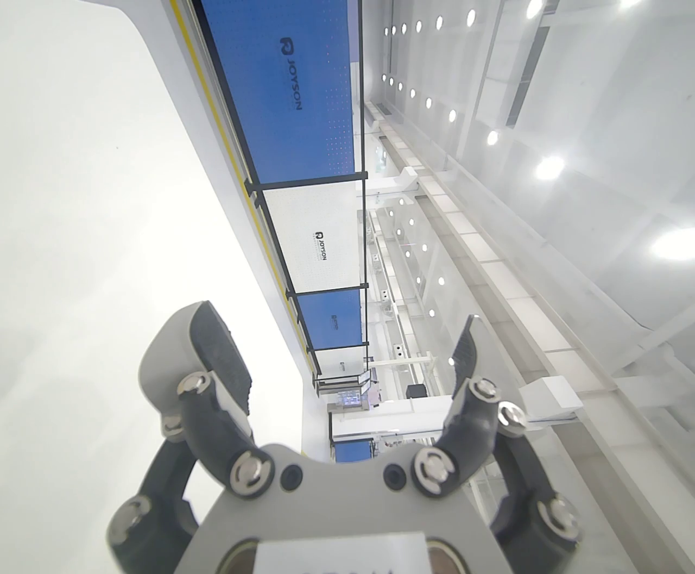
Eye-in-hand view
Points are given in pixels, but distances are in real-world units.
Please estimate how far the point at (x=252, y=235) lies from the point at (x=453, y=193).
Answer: about 6.11 metres
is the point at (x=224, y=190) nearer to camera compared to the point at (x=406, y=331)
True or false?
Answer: true
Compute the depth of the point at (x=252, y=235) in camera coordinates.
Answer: about 2.13 metres
